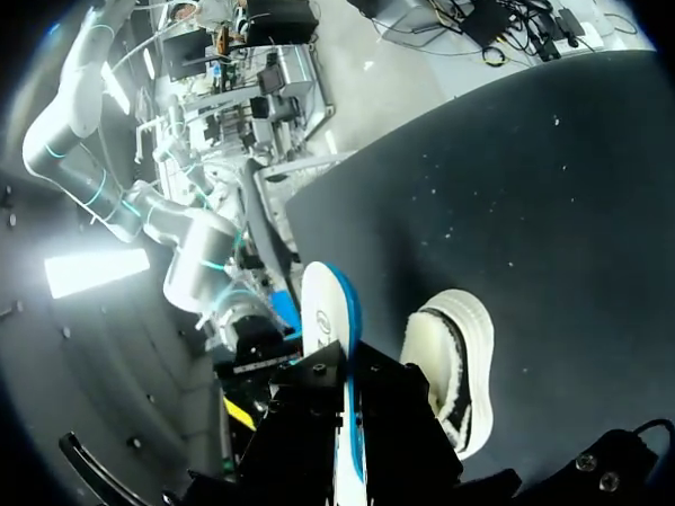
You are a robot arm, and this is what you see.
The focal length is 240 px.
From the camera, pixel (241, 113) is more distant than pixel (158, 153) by 216cm.
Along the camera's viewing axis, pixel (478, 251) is 17cm out.
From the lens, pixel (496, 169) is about 13cm away.
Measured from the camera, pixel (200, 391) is 353cm away.
